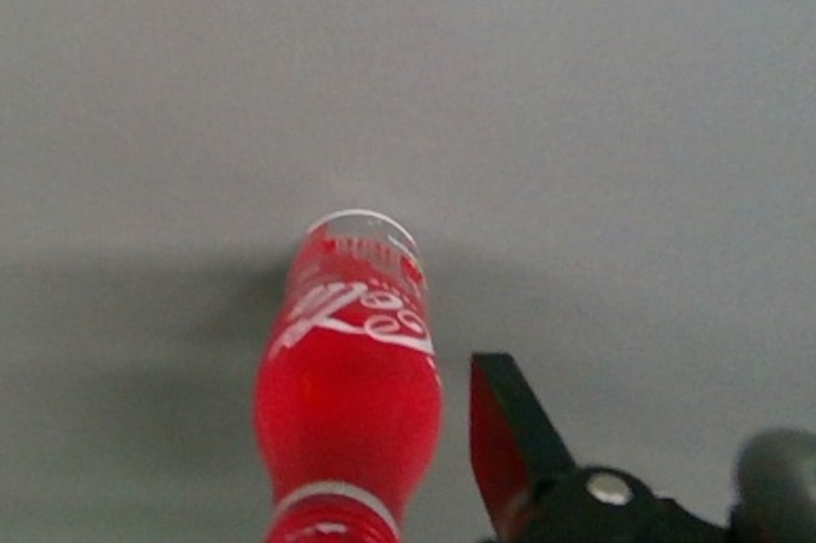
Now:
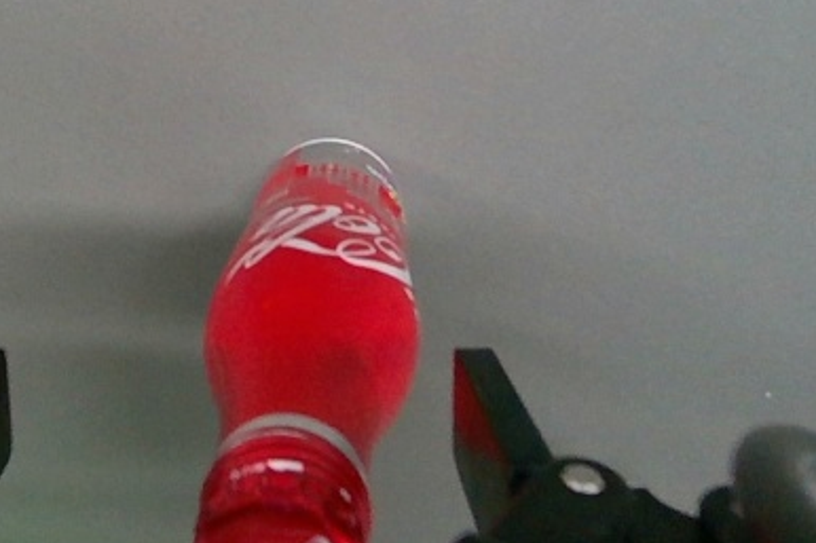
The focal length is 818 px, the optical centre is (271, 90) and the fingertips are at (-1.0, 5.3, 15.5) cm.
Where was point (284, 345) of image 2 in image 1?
[322, 419]
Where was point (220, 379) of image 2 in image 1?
[270, 448]
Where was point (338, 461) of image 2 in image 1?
[375, 522]
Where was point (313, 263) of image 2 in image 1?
[345, 341]
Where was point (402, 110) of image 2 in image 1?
[419, 180]
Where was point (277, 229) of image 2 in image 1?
[311, 308]
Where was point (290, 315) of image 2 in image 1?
[326, 391]
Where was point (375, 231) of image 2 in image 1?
[398, 305]
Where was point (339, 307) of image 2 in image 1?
[368, 381]
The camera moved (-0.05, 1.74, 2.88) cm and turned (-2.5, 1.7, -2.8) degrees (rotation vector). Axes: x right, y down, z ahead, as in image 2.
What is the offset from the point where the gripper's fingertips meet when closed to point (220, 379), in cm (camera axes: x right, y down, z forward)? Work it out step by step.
Match in image 1: (270, 448)
Lens distortion: small, but there's too little parallax to triangulate reliably
Estimated depth ~ 15.4 cm
Right of the camera = (x - centre x) * depth / focal length = (220 - 271) * 15.4 / 818 = -1.0 cm
Down from the camera = (y - centre y) * depth / focal length = (379 - 90) * 15.4 / 818 = 5.4 cm
From the fingertips = (right, down, depth) - fingertips = (-1.0, 5.4, 15.4) - (-1.0, 5.3, 15.5) = (0.0, 0.1, -0.1) cm
Between the fingers? yes
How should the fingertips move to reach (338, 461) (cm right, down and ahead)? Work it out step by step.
Match in image 1: (375, 522)
Lens distortion: small, but there's too little parallax to triangulate reliably
Estimated depth ~ 11.5 cm
Right of the camera = (x - centre x) * depth / focal length = (338 - 271) * 11.5 / 818 = 0.9 cm
Down from the camera = (y - centre y) * depth / focal length = (461 - 90) * 11.5 / 818 = 5.2 cm
From the fingertips = (right, down, depth) - fingertips = (0.9, 5.2, 11.5) - (-1.0, 5.3, 15.5) = (1.9, -0.1, -4.0) cm
Between the fingers? maybe
